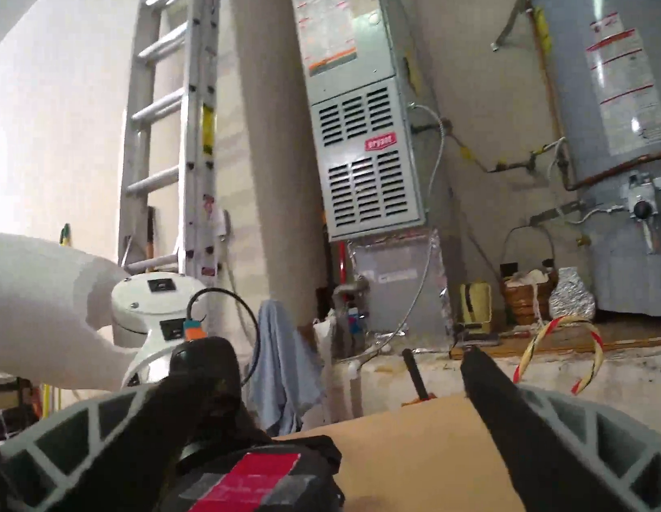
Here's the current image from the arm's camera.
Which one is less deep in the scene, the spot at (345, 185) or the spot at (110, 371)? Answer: The spot at (110, 371), it seems.
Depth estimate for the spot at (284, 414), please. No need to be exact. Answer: Somewhere near 1.2 m.
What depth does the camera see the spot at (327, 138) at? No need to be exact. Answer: Around 1.5 m.
